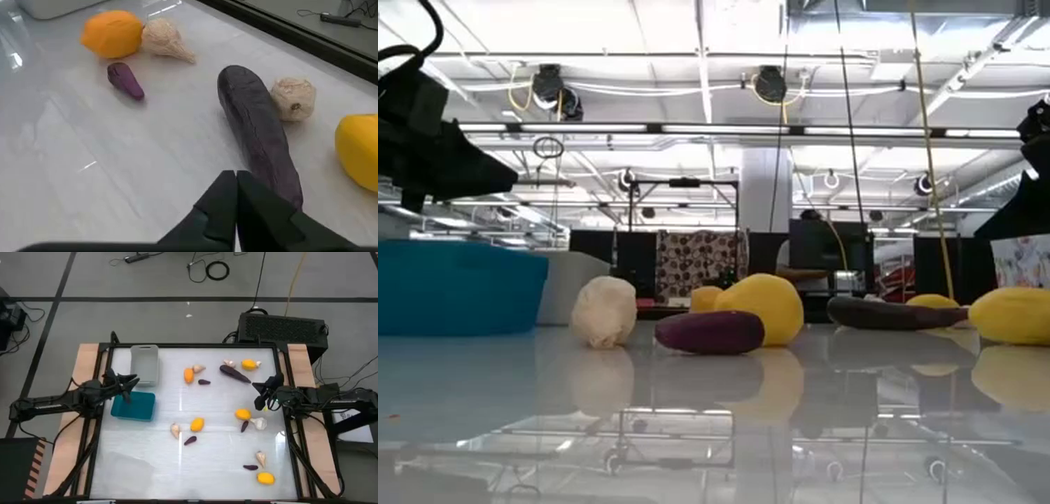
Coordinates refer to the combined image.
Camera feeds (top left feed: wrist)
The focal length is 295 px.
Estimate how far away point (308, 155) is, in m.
0.247
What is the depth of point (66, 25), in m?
0.422
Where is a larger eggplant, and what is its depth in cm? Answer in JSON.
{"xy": [259, 133], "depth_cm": 22.3}
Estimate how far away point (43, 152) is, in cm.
25.6
